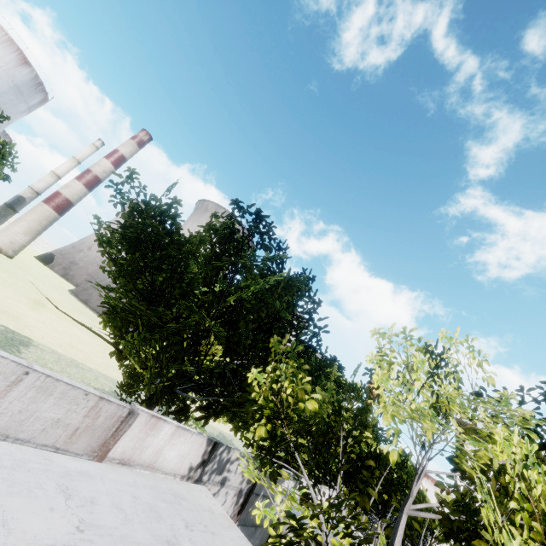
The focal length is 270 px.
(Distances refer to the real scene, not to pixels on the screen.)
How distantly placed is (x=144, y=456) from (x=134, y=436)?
2.07 ft

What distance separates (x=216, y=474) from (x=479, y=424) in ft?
43.0

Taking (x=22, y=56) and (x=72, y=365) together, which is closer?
(x=72, y=365)

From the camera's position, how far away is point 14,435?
154 inches

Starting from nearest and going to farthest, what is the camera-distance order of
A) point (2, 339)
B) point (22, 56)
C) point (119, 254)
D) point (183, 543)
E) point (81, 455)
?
point (183, 543) < point (81, 455) < point (119, 254) < point (2, 339) < point (22, 56)

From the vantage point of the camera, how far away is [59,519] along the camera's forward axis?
226 centimetres

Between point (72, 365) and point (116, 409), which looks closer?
point (116, 409)

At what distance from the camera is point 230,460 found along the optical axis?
7664mm

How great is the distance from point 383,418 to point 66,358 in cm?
2217

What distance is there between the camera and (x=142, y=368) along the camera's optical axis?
742 cm

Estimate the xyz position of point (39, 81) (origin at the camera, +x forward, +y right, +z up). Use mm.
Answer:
(64875, -55448, 45514)

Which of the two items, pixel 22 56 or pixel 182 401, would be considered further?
pixel 22 56

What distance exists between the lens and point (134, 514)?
2922 millimetres

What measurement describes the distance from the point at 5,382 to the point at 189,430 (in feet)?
12.6

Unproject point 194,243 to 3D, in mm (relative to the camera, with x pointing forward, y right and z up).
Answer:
(8516, -2435, 918)

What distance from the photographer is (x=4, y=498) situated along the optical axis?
211 centimetres

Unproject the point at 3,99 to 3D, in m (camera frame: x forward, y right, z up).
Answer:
(61.12, -60.27, 38.87)

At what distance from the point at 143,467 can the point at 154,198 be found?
6407mm

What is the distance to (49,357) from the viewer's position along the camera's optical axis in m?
17.6

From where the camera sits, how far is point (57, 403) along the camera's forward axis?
420 cm

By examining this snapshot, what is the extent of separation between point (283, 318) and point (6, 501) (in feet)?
27.9

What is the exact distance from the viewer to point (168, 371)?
8.16 metres

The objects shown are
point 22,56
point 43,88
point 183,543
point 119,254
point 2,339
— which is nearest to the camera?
point 183,543
